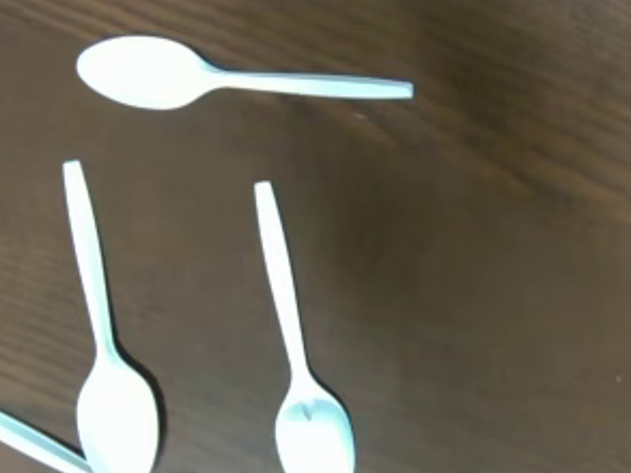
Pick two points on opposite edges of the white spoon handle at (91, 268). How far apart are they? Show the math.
Physical size ≈ 10.1 cm
Opposite edges: (72, 161), (106, 354)
Size in the image = √((106 − 72)² + (354 − 161)²) = 196 px
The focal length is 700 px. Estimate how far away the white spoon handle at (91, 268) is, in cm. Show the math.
Depth = focal length × physical size ÷ size in the image = 700 × 10.1 ÷ 196 = 36.1 cm
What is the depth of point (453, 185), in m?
0.371
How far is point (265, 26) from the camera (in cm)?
37.1
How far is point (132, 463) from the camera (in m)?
0.338
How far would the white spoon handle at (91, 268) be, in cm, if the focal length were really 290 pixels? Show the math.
Depth = focal length × physical size ÷ size in the image = 290 × 10.1 ÷ 196 = 14.9 cm
